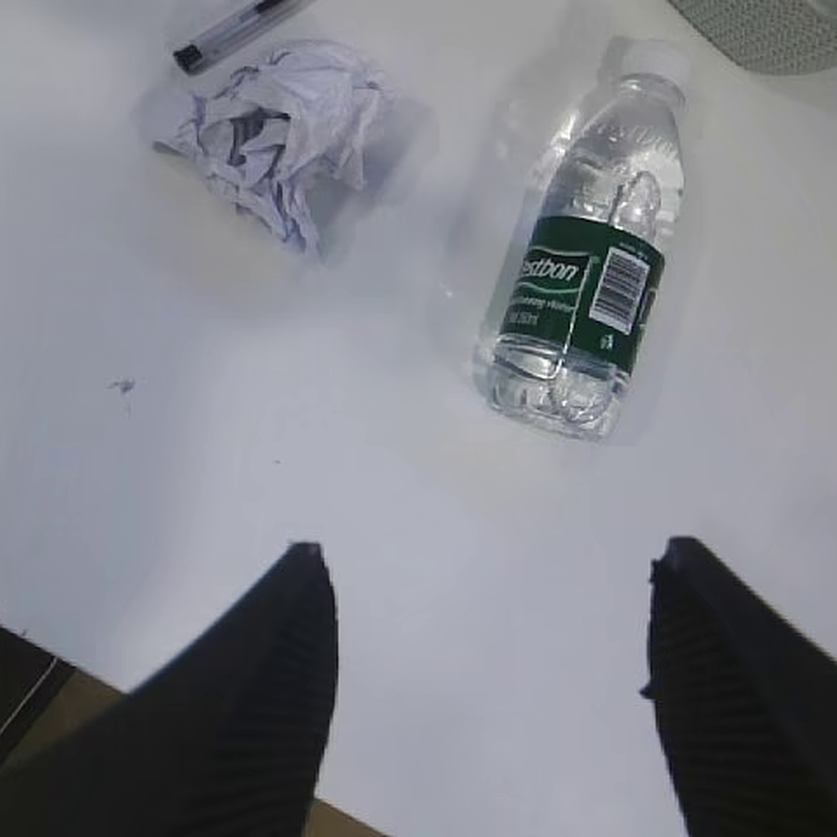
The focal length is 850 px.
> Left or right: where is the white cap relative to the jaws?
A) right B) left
A)
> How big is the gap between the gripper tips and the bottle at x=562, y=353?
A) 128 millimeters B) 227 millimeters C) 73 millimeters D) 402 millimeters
B)
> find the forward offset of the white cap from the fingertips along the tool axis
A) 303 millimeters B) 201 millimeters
A)
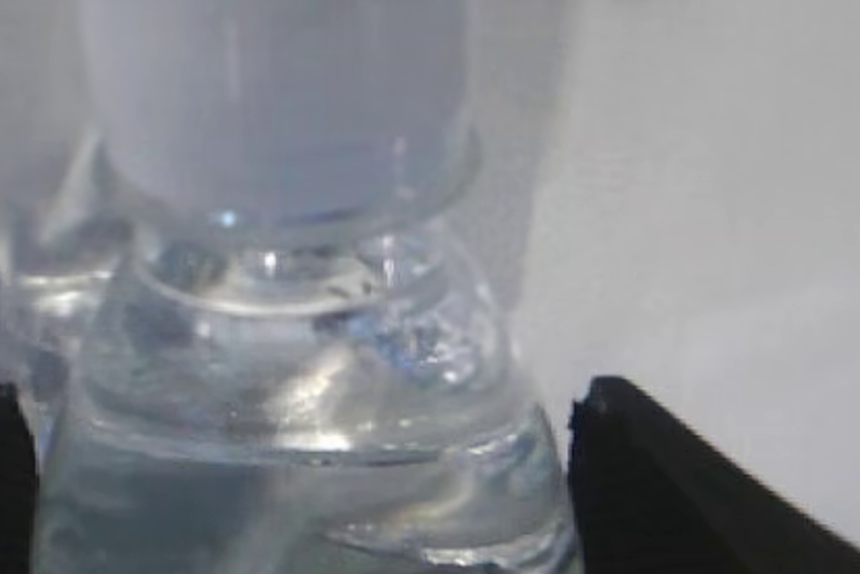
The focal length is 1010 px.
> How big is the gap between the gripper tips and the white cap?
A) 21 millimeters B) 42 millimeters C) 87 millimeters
B)
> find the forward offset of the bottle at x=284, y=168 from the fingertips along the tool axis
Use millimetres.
10 millimeters
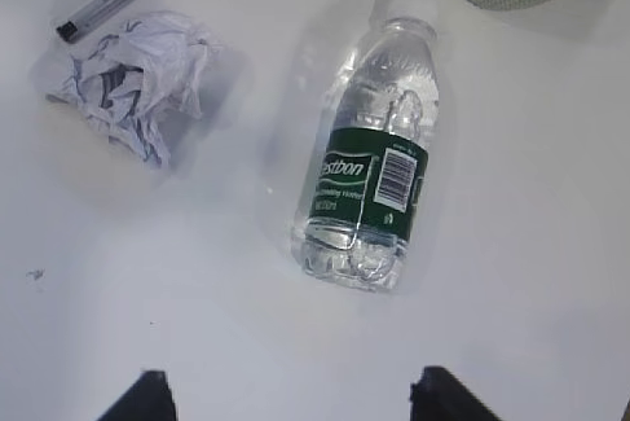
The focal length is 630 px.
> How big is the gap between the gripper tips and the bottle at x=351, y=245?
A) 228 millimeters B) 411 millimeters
A)
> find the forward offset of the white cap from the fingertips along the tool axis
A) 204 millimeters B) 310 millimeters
B)
